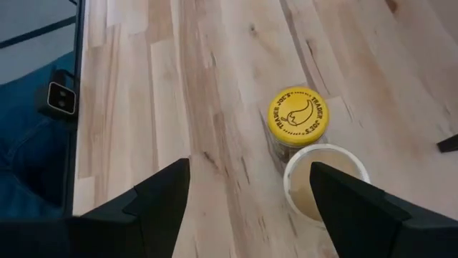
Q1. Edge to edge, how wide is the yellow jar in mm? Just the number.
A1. 49

